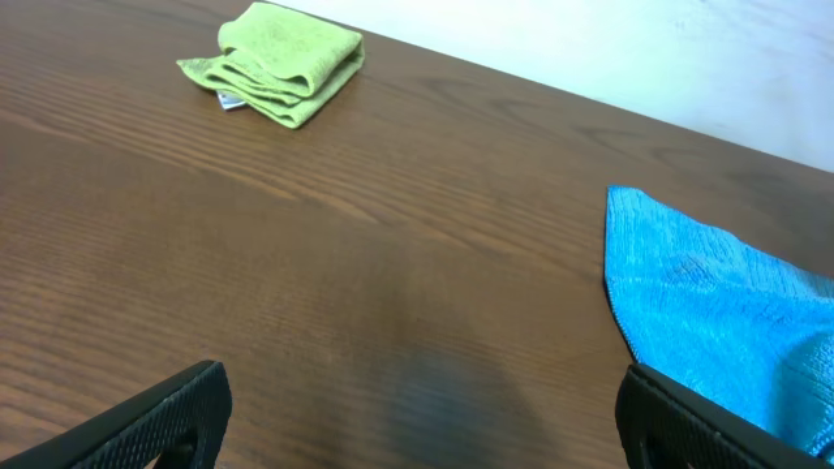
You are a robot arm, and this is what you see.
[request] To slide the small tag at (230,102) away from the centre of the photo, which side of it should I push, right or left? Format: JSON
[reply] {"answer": "right"}
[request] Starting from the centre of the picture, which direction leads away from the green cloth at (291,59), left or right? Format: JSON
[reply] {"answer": "right"}
